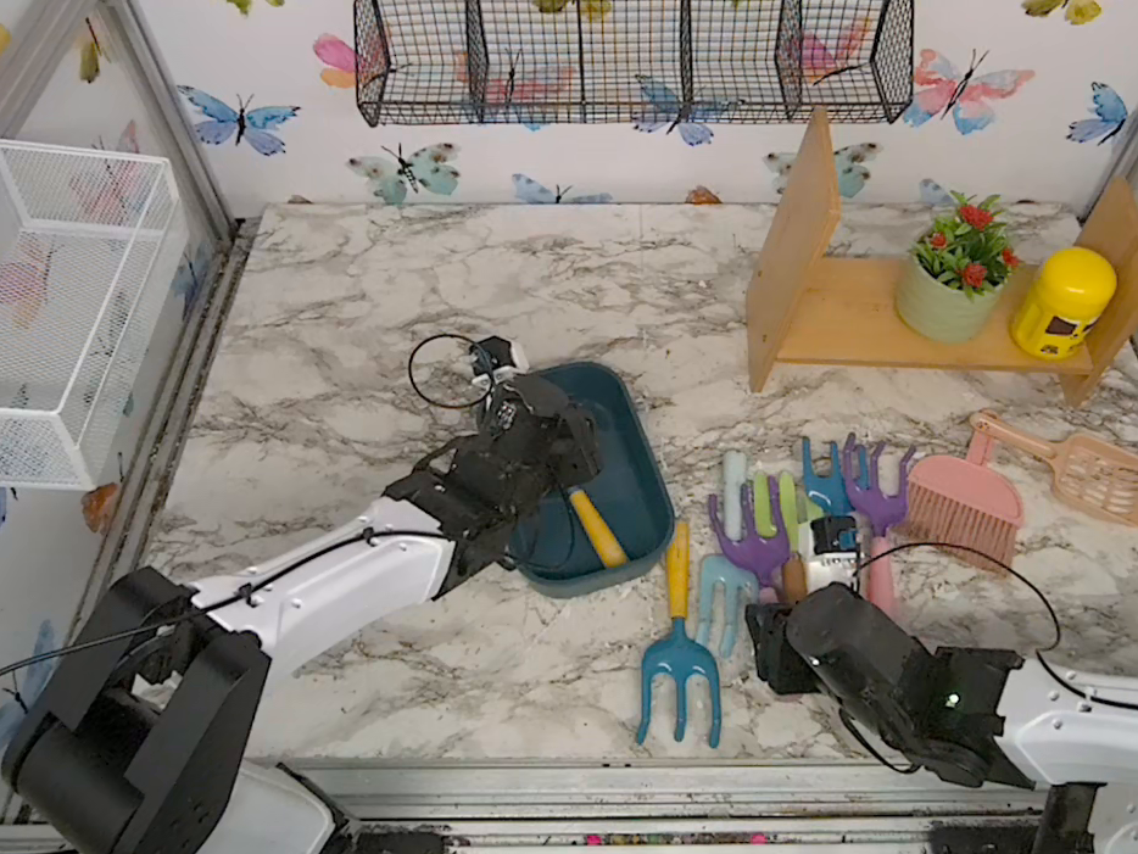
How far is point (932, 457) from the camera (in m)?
1.008
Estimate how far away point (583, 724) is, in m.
0.836
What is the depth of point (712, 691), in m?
0.840
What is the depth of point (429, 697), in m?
0.849
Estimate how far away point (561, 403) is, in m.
0.699
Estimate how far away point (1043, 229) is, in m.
1.221
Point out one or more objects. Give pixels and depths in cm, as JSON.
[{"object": "teal shovel yellow handle", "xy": [611, 553], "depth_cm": 91.3}, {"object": "teal fork yellow handle", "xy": [680, 660], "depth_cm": 85.2}, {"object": "pink dustpan scoop", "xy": [1125, 487], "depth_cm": 98.2}, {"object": "yellow plastic jar", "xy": [1076, 286], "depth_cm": 92.3}, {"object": "teal plastic storage box", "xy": [632, 492], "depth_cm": 96.6}, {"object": "wooden shelf", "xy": [808, 307], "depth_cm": 104.7}]
